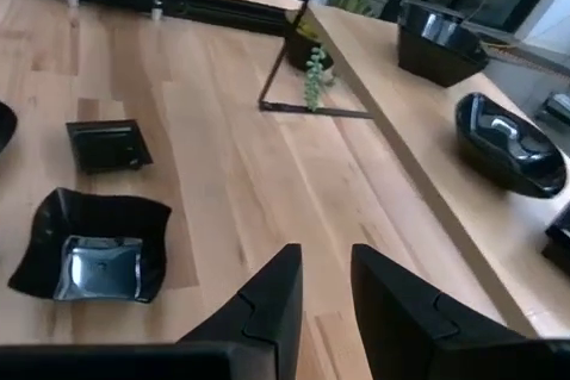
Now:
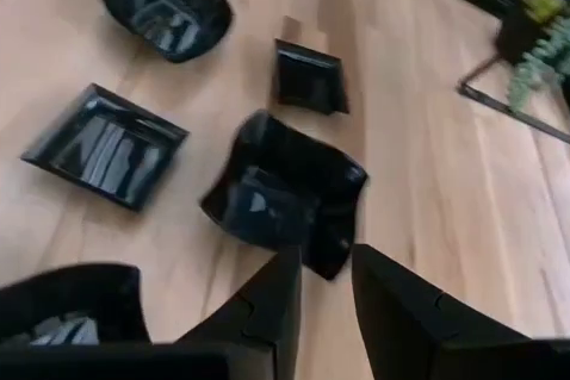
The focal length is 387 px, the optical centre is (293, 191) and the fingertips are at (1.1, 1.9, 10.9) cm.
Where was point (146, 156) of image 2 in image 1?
out of view
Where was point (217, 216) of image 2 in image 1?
[30, 289]
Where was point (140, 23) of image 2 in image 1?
out of view
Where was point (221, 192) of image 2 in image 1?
[36, 270]
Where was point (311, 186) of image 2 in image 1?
[129, 234]
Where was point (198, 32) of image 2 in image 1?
out of view
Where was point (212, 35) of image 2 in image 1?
out of view
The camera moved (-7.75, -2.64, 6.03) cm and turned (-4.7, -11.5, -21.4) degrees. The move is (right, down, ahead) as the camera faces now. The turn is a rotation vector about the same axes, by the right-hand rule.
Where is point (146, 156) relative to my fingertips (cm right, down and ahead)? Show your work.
Match in image 1: out of view, so can't triangulate
Depth ≈ 22.3 cm
Right of the camera = (x − centre x) × depth / focal length = (146 − 293) × 22.3 / 387 = -8.5 cm
Down from the camera = (y − centre y) × depth / focal length = (156 − 191) × 22.3 / 387 = -2.0 cm
From the fingertips = (right, down, depth) − fingertips = (-8.5, -2.0, 22.3) − (1.1, 1.9, 10.9) = (-9.6, -3.9, 11.4) cm
Between the fingers? no
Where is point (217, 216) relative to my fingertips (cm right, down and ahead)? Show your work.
Match in image 1: (30, 289)
Lens distortion: small
With the camera's turn undone = (30, 289) rotated by (4.7, 11.5, 21.4) degrees = (122, 171)
Shift in x = 122 − 217 = -95 px
Pixels from centre = 122 − 293 = -171 px
Depth = (focal length × move right − pixels from centre × move ahead) / shift = (387 × (-7.75) − (-171) × 6.03) / (-95) = (-2999.25 − (-1031.13)) / (-95) = -1968.12 / (-95) = 20.7 cm
Right of the camera = (x − centre x) × depth / focal length = (217 − 293) × 20.7 / 387 = -4.1 cm
Down from the camera = (y − centre y) × depth / focal length = (216 − 191) × 20.7 / 387 = 1.3 cm
From the fingertips = (right, down, depth) − fingertips = (-4.1, 1.3, 20.7) − (1.1, 1.9, 10.9) = (-5.2, -0.6, 9.8) cm
Between the fingers? no
